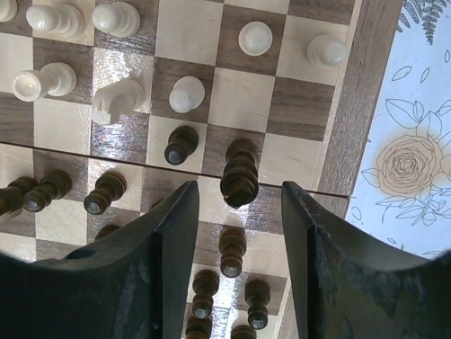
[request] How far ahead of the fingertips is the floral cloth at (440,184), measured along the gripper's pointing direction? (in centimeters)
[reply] around 4.2 cm
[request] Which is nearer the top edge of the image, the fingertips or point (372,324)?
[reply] the fingertips
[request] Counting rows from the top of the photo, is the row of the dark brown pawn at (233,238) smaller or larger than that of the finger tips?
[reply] larger
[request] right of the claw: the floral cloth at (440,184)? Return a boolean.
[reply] true
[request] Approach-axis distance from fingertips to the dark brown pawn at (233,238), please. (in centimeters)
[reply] around 0.6 cm
